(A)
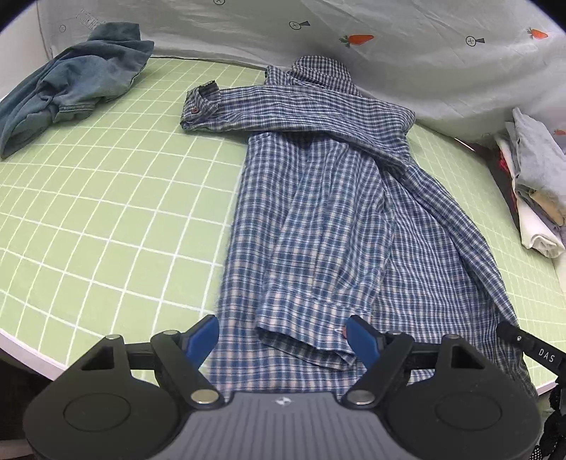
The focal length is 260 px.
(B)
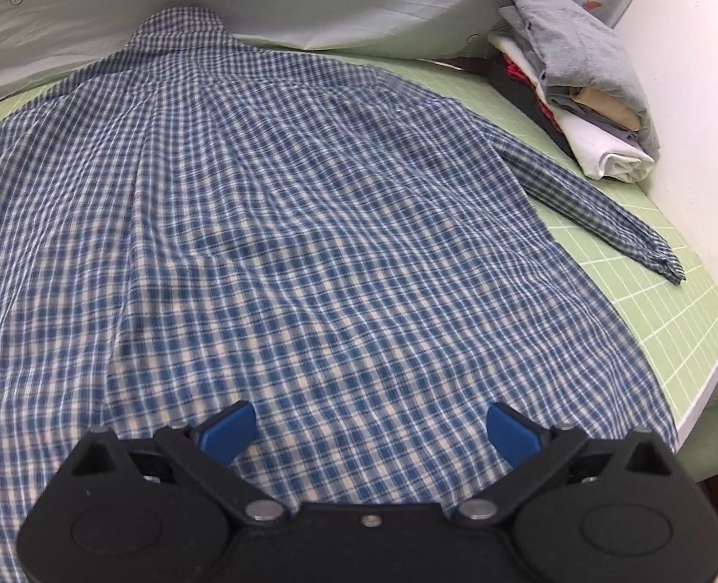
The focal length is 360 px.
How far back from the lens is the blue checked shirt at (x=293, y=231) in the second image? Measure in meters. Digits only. 0.214
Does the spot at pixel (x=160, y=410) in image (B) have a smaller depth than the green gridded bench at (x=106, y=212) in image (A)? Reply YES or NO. YES.
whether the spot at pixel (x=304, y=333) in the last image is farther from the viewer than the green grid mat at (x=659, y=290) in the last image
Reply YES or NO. NO.
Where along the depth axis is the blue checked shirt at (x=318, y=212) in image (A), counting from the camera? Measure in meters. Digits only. 0.268
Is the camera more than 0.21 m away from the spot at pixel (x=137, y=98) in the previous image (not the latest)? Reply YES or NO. YES.
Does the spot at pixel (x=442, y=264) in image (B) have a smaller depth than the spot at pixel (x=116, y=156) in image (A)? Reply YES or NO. YES.
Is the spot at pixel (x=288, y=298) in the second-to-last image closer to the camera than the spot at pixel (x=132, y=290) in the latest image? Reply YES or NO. NO.
